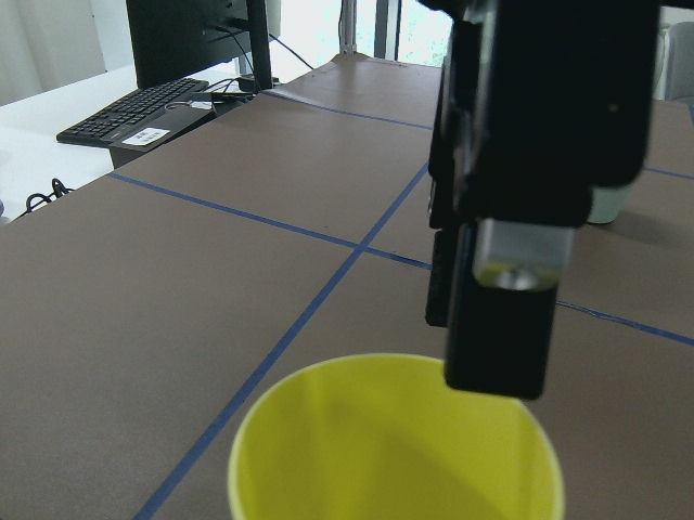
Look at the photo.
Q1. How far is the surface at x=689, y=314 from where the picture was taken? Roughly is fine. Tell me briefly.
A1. Estimated at 507 millimeters.

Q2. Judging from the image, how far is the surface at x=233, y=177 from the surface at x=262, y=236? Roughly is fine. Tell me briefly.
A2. Looks like 165 millimeters.

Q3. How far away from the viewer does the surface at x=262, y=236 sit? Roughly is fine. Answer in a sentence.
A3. The depth is 601 millimeters.

